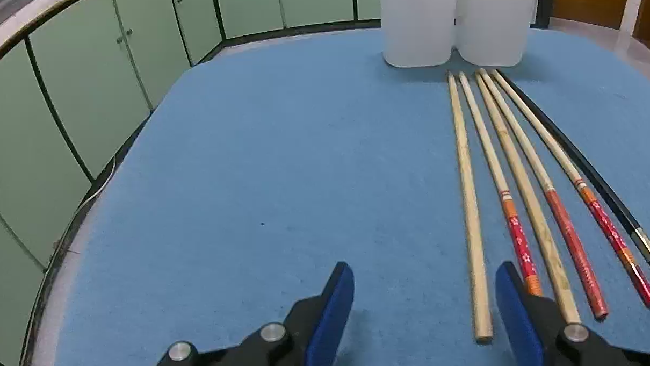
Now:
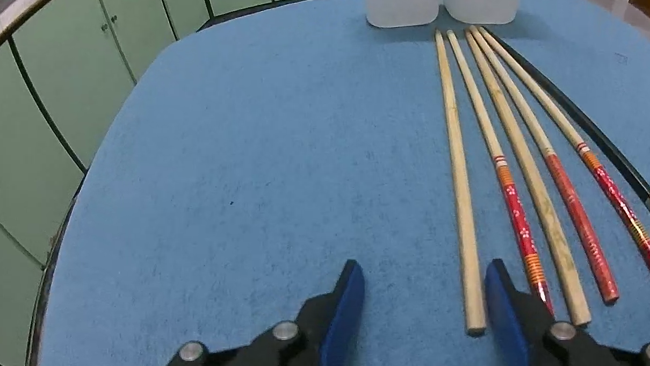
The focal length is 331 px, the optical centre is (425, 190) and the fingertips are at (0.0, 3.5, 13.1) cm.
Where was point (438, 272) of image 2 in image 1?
[449, 289]
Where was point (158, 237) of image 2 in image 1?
[185, 252]
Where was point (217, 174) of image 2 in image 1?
[244, 196]
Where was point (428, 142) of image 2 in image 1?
[442, 177]
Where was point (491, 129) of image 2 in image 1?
[498, 166]
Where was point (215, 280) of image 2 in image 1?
[244, 294]
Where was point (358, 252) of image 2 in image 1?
[377, 271]
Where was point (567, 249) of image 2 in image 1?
[563, 271]
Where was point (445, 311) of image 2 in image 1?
[456, 323]
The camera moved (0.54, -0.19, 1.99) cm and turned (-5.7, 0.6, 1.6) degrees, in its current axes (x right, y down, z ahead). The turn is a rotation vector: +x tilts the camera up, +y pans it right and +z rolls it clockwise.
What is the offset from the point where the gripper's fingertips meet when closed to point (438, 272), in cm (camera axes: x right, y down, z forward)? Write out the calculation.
In image 1: (449, 289)
Lens distortion: too large to triangulate
Depth by eye ~ 12.5 cm
Right of the camera = (x - centre x) * depth / focal length = (438 - 425) * 12.5 / 331 = 0.5 cm
Down from the camera = (y - centre y) * depth / focal length = (272 - 190) * 12.5 / 331 = 3.1 cm
Offset = (right, down, depth) - fingertips = (0.5, 3.1, 12.5) - (0.0, 3.5, 13.1) = (0.5, -0.4, -0.6) cm
Between the fingers? yes
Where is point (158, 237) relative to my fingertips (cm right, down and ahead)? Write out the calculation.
In image 1: (185, 252)
Lens distortion: too large to triangulate
Depth by eye ~ 13.1 cm
Right of the camera ~ -14.1 cm
Down from the camera ~ 2.5 cm
Offset = (right, down, depth) - fingertips = (-14.1, 2.5, 13.1) - (0.0, 3.5, 13.1) = (-14.1, -1.0, 0.0) cm
Between the fingers? no
